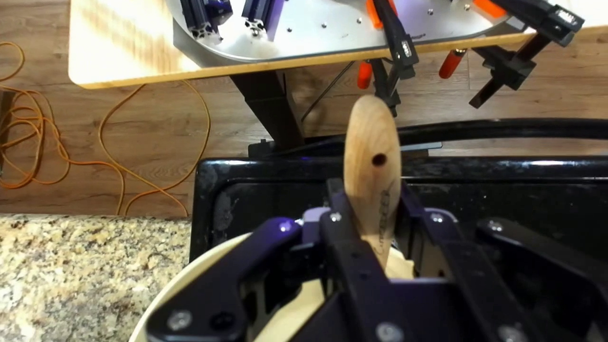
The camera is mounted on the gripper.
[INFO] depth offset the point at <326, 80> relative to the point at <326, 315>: 1.24 m
